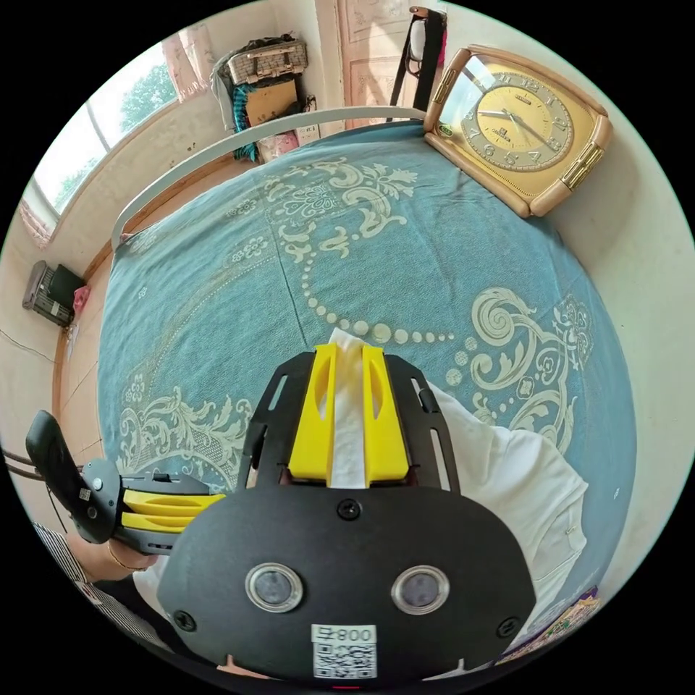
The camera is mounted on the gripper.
Operator: Figure out whether point (x=366, y=227) or point (x=493, y=402) is nearer the camera.
Robot: point (x=493, y=402)
Operator: Checking: how far is point (x=359, y=297) from my camera right now in metres? No need to be exact.
Robot: 0.25 metres
Operator: Is point (x=312, y=250) out past 0.19 metres from the camera? Yes or no?
Robot: yes
Operator: Which one's nearer, point (x=497, y=297) or point (x=525, y=381)?
Robot: point (x=525, y=381)
Operator: Range to point (x=174, y=349) in metres? No need to be exact.
Robot: 0.24 metres
